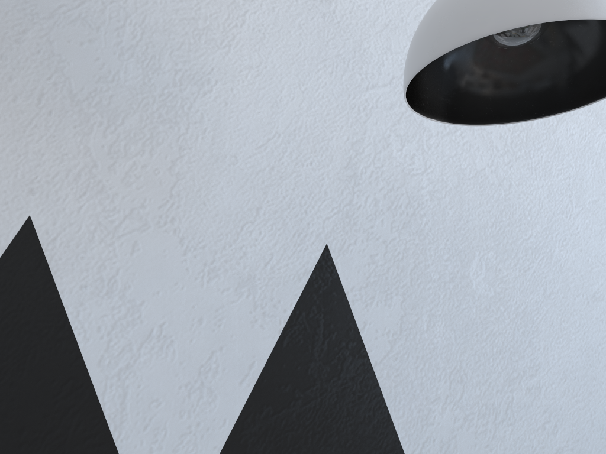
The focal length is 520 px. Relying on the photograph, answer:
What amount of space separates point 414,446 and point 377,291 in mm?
190

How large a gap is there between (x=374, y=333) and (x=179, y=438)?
25 centimetres

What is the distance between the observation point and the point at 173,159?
1.90 feet

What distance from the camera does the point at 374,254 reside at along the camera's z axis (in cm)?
65

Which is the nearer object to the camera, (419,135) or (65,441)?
(65,441)

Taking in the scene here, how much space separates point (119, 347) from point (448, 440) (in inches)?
15.9

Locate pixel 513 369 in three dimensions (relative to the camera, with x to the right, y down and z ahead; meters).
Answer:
(0.28, 0.18, 0.69)

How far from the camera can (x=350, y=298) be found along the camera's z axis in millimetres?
626

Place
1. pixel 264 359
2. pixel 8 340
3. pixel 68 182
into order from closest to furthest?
pixel 8 340 < pixel 68 182 < pixel 264 359

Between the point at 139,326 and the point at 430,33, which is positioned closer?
the point at 430,33

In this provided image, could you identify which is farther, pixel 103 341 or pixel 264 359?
pixel 264 359

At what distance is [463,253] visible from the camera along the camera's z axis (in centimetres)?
69

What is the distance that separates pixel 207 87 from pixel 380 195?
0.81ft

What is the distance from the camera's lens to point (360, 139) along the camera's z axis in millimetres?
662

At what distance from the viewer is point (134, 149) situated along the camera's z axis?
0.57 metres

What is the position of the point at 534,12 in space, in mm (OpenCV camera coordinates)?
(158, -149, 358)

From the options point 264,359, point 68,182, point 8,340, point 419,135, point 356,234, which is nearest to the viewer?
point 8,340

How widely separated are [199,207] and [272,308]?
0.14 m

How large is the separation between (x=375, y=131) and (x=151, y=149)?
278 mm

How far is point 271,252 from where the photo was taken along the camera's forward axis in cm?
60

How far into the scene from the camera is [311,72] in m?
0.65

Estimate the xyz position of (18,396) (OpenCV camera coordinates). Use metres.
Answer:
(-0.27, 0.16, 0.50)

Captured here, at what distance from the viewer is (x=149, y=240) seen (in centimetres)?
56
